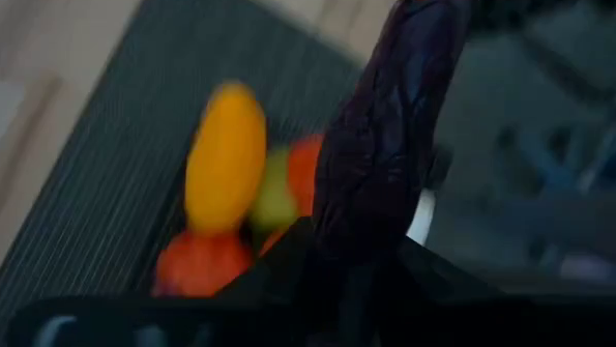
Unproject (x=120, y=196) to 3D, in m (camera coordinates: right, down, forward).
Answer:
(-0.195, 0.024, 0.347)

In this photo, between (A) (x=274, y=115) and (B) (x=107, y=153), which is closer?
(B) (x=107, y=153)

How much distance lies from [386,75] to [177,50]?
35.4cm

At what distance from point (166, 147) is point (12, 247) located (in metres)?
0.167

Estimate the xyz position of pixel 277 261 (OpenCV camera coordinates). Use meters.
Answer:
(-0.006, 0.019, 0.072)

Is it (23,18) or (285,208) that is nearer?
(285,208)

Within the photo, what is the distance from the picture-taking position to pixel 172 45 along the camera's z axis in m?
0.362

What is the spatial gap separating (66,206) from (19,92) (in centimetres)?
11.6

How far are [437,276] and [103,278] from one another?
14.73 inches

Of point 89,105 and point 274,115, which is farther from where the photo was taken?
point 274,115

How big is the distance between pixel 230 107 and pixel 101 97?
0.199 meters

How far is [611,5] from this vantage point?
0.605 metres

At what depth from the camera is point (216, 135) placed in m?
0.226

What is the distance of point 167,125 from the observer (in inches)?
14.24

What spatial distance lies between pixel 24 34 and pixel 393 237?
1.323ft

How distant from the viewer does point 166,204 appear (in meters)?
0.363

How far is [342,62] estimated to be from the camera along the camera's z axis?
0.437 meters

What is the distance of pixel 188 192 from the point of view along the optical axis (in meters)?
0.250

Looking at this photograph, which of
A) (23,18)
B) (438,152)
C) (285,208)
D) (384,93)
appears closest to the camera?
(384,93)

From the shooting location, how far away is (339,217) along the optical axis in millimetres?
75

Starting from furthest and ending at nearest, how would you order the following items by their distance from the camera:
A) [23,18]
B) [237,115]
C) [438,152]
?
[438,152] → [23,18] → [237,115]

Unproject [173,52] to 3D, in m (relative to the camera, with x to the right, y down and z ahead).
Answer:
(-0.146, -0.132, 0.362)

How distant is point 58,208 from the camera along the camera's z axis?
32.7 centimetres
